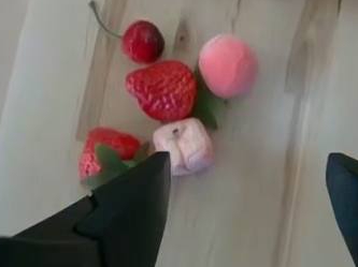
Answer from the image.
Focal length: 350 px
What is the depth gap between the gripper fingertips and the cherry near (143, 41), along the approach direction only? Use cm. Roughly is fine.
roughly 8 centimeters
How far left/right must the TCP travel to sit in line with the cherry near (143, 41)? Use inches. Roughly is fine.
left: 2 inches
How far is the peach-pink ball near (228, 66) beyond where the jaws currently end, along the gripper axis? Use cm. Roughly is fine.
roughly 7 centimeters
